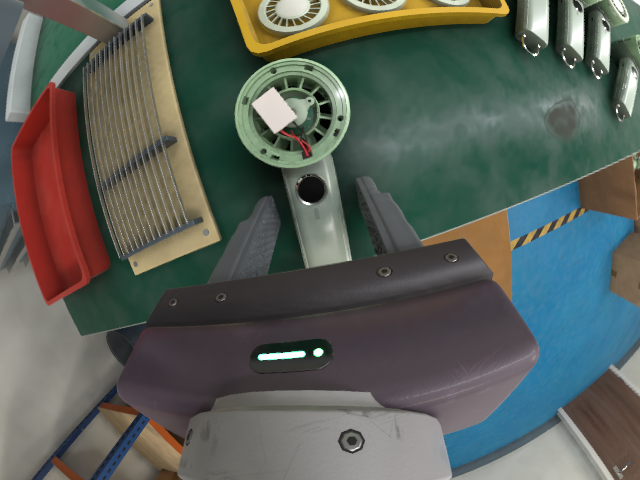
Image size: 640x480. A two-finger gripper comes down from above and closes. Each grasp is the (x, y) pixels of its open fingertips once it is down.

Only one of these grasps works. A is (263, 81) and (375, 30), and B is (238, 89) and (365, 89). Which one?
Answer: B

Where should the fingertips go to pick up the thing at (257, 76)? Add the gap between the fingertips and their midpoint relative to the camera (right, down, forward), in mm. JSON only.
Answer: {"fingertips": [[243, 157], [355, 91]], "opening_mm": 84, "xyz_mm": [-14, -74, 146]}

